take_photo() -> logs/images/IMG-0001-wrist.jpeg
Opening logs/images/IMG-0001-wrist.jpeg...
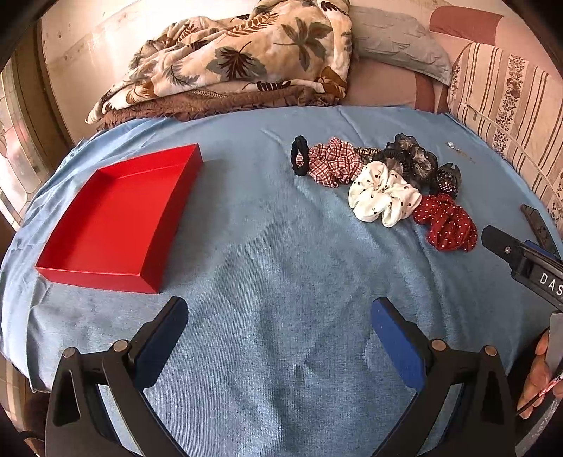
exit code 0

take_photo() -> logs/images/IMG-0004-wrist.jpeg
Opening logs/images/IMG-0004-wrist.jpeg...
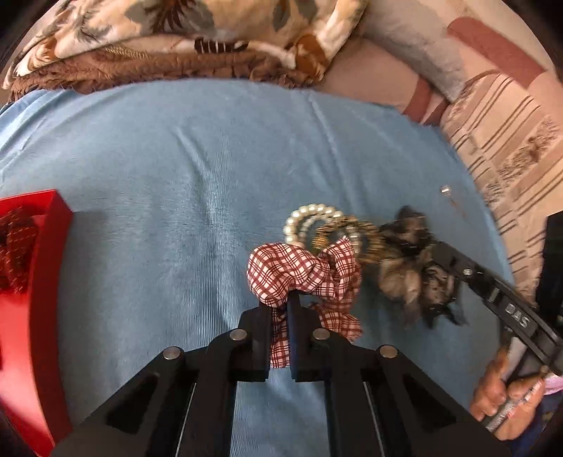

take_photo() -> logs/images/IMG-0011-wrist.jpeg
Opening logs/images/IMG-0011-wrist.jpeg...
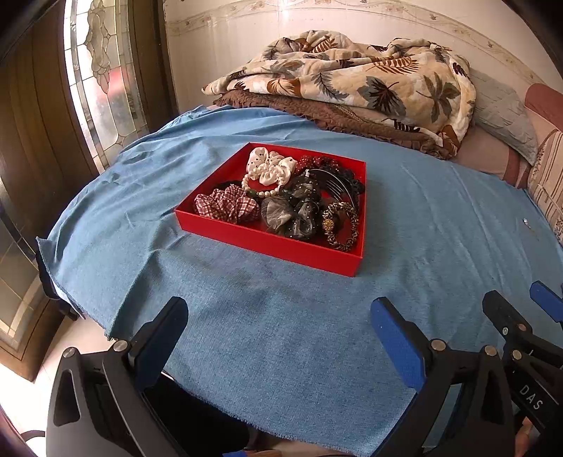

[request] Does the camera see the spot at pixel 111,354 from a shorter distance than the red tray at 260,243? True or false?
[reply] True.
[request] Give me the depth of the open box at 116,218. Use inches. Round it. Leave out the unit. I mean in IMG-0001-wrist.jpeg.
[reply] 10
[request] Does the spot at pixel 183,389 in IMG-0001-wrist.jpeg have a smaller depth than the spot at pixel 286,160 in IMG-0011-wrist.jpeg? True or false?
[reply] True.
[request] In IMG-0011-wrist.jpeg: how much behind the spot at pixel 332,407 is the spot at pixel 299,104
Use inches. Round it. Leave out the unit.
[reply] 18
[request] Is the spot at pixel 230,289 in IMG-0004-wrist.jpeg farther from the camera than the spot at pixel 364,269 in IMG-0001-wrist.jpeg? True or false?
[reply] False.
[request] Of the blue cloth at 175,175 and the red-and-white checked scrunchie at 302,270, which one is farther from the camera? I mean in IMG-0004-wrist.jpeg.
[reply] blue cloth
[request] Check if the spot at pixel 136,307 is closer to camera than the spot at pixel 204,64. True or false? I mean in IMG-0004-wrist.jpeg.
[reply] True.
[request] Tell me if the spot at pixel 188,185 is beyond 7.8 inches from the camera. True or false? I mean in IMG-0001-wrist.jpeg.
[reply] True.
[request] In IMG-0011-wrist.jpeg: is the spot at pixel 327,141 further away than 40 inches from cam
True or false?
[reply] False.
